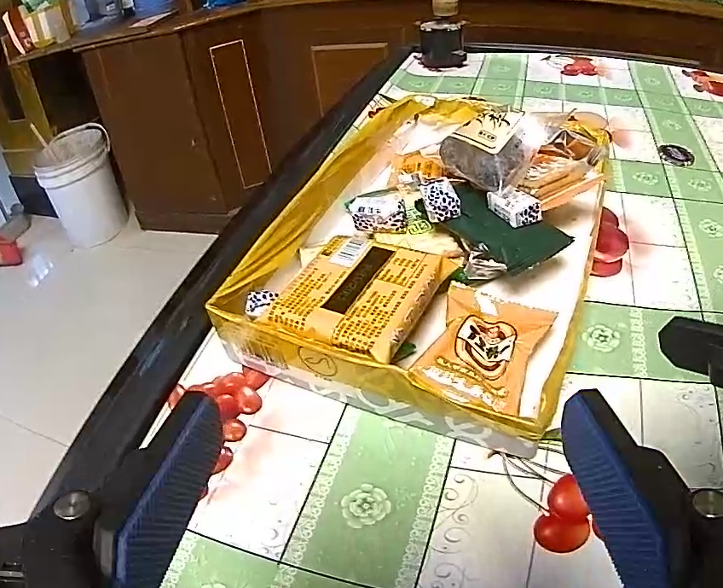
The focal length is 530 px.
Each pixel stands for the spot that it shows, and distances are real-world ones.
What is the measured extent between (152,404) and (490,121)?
27.0 cm

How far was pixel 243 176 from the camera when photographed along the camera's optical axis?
5.355ft

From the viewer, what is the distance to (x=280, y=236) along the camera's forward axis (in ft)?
1.086

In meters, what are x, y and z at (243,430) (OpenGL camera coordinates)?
(-0.063, -0.073, -0.271)

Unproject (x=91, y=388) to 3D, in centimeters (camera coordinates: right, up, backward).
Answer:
(-74.0, -26.9, -129.4)

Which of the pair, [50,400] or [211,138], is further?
[211,138]

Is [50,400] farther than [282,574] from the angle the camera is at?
Yes

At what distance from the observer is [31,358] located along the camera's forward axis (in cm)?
140.7

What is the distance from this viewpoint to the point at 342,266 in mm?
295

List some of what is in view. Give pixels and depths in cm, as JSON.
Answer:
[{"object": "silvery bag", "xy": [489, 147], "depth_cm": 31.6}, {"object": "orange packet", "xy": [485, 352], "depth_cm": 26.9}, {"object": "shallow gold tray", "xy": [323, 182], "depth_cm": 36.4}, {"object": "dark green sachet", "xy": [510, 241], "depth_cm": 30.0}, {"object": "large yellow-orange pack", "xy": [355, 297], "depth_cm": 27.4}, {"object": "small dark disc", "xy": [676, 154], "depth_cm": 42.2}]

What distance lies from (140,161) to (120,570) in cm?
177.7

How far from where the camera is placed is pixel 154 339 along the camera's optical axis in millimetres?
326

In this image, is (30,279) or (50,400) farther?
(30,279)

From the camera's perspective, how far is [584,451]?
10.2 centimetres

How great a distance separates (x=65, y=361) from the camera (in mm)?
1387

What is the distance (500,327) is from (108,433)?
0.227 meters

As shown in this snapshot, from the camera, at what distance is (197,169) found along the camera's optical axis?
158.0 centimetres

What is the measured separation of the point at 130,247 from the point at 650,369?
5.964 feet
